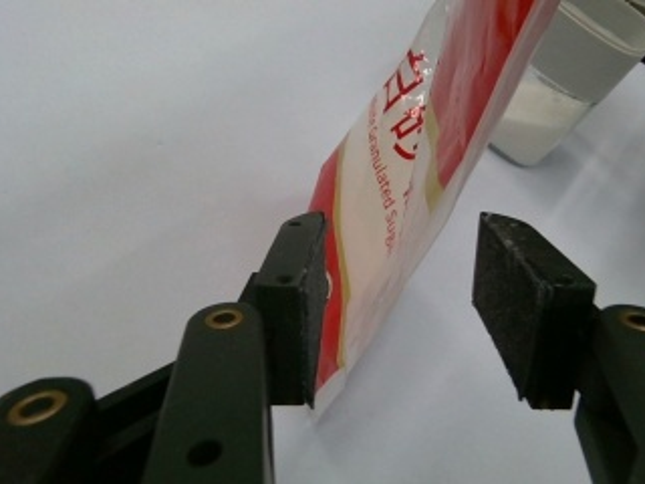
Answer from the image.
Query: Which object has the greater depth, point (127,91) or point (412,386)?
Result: Point (127,91), I'd say.
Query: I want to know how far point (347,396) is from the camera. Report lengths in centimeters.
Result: The depth is 19.7 cm.
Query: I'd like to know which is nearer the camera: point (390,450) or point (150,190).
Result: point (390,450)
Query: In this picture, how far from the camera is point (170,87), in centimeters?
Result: About 27.2 cm.
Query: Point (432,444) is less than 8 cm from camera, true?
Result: no
